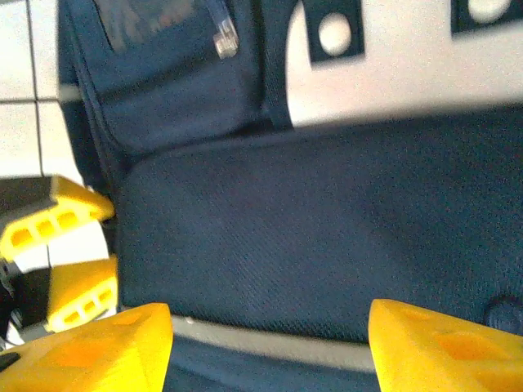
1. How much do the fingers need to go left or right to get in line with the zipper at (x=225, y=38)?
Left: 2.1 centimetres
2. Find how much the zipper at (x=225, y=38) is above or below the end effector axis, per the wrist camera.
Up: 7.3 centimetres
